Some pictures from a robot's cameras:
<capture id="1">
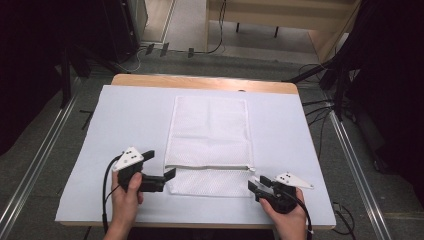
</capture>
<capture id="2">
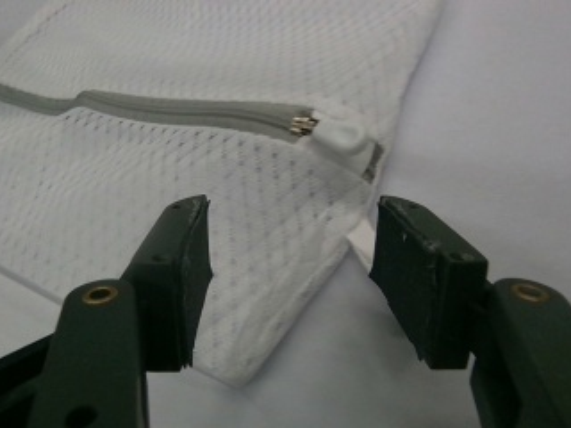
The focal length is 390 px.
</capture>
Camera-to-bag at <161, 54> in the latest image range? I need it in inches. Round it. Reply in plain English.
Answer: The bag at <161, 54> in the latest image is at a depth of 9 in.
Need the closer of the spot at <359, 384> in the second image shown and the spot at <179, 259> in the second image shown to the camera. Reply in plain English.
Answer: From the camera's viewpoint, the closer of the spot at <359, 384> in the second image shown and the spot at <179, 259> in the second image shown is the spot at <179, 259> in the second image shown.
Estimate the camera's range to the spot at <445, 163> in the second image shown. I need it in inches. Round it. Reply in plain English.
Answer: The estimated depth of the spot at <445, 163> in the second image shown from the camera is 5 in.
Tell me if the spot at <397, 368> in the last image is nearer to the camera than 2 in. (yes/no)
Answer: No
